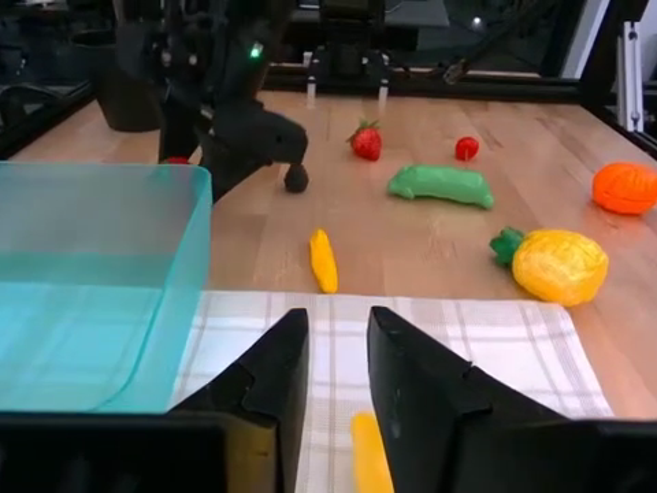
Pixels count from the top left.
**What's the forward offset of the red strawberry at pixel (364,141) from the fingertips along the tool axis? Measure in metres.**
Estimated 0.392 m.

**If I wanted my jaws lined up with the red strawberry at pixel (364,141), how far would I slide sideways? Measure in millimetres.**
58 mm right.

